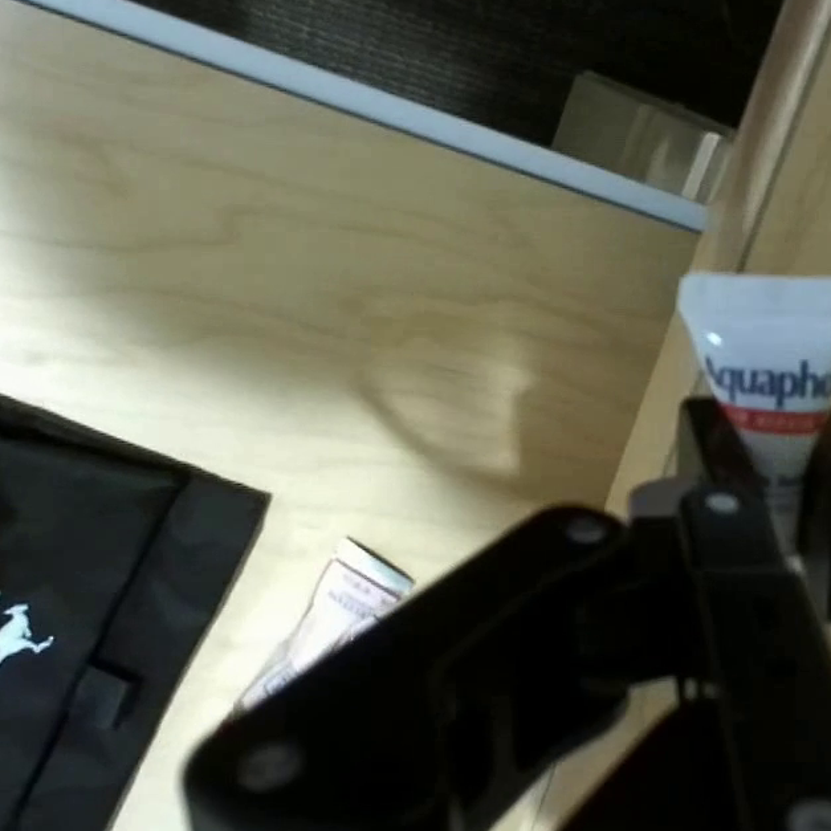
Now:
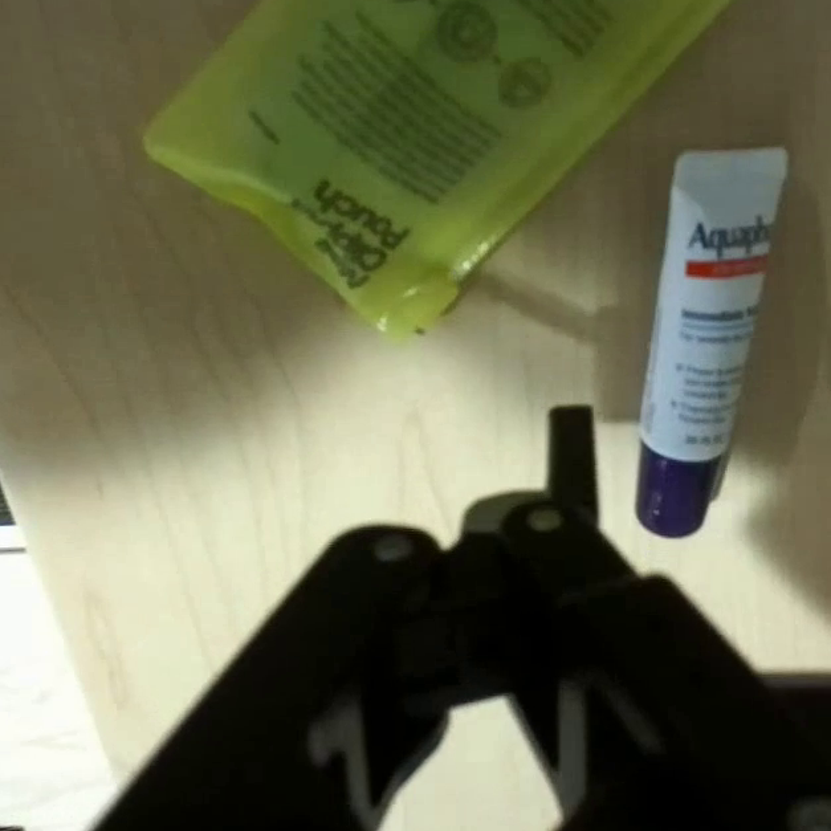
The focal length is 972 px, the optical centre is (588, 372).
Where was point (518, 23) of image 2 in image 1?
out of view
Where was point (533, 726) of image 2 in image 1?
on the gripper
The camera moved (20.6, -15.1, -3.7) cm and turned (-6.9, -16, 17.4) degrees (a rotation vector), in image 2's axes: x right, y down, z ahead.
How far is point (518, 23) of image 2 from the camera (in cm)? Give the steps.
In image 1: out of view, so can't triangulate
Depth by eye ≈ 16.2 cm
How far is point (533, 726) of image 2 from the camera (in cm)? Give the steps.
In image 1: it moves with the camera, so can't triangulate
Depth by eye ≈ 11.9 cm
